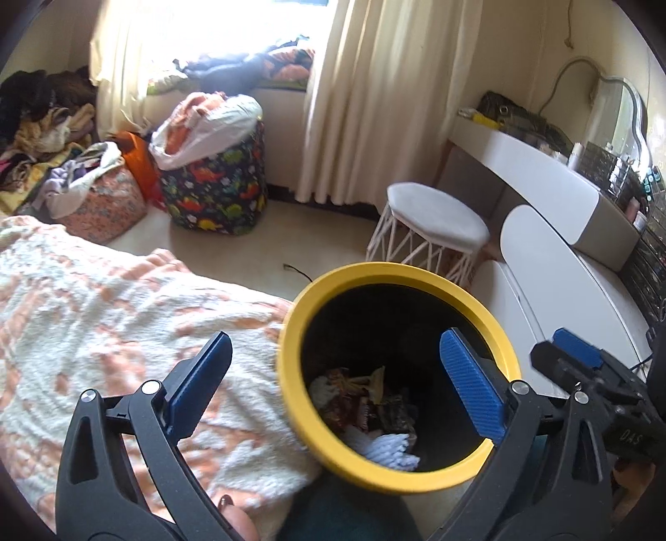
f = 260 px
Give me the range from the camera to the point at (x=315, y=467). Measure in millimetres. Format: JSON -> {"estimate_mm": 176}
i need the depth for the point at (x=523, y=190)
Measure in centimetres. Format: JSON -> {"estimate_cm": 53.6}
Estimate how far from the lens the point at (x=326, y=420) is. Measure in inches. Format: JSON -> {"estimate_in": 12.8}
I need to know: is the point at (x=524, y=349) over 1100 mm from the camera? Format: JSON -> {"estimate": false}
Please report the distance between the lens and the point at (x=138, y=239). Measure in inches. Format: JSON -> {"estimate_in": 39.2}
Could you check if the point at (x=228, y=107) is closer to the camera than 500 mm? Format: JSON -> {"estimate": false}
